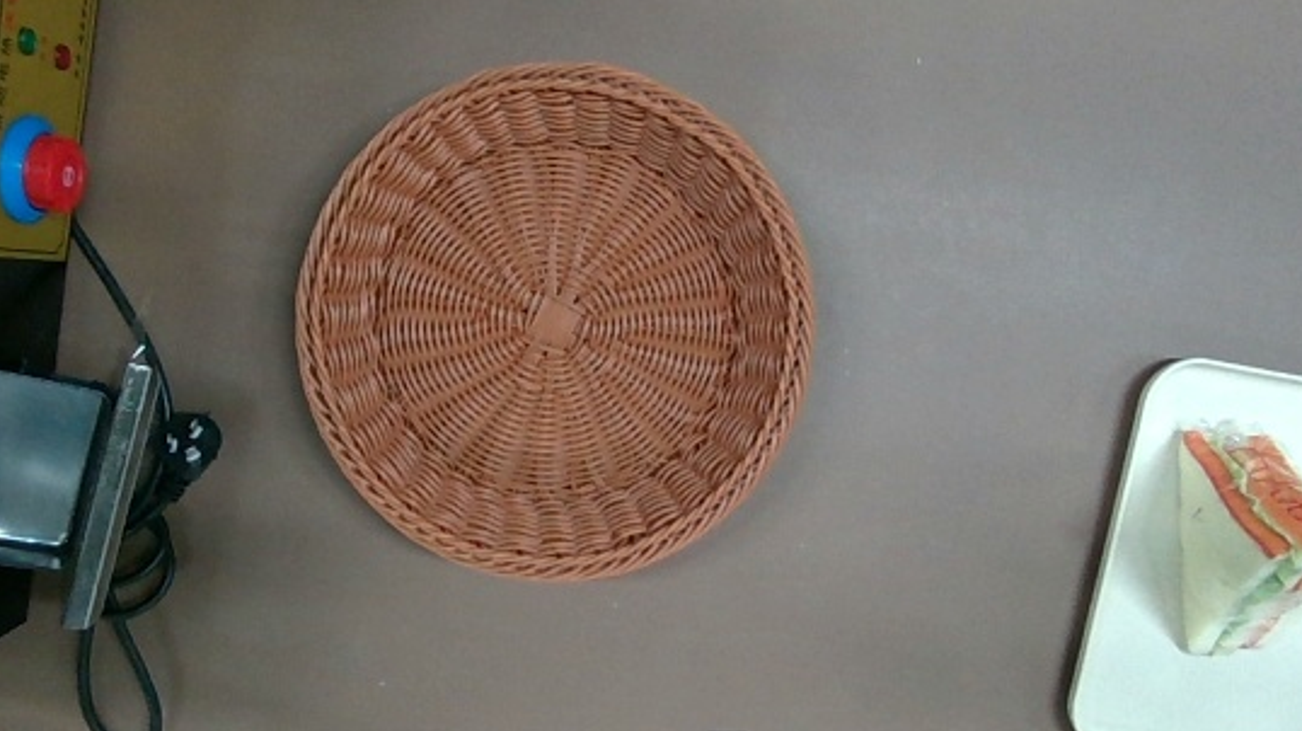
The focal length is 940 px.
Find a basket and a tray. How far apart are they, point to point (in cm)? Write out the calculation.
Basket: pixel (557, 303), depth: about 56.5 cm
Tray: pixel (1252, 712), depth: about 61.1 cm
Offset in the image plane: about 52.5 cm
Depth offset = 61.1 - 56.5 = 4.6 cm
Distance = sqrt(offset in the image plane^2 + depth offset^2) = sqrt(52.5^2 + 4.6^2) = 52.7 cm
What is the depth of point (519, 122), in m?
0.539
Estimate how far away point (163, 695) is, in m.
0.596
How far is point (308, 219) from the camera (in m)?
0.570
